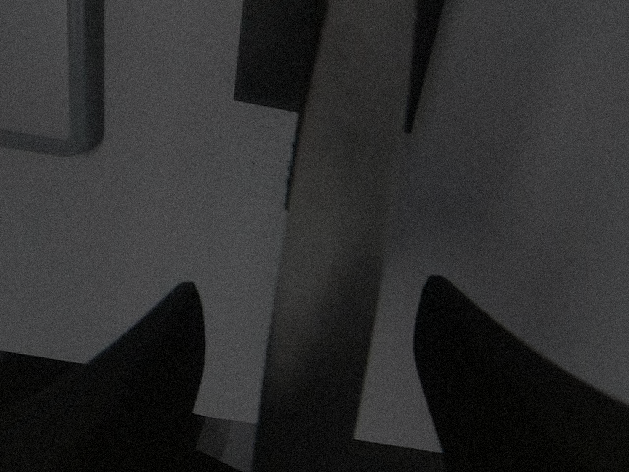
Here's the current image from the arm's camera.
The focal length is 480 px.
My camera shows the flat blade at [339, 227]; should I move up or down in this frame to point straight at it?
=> up
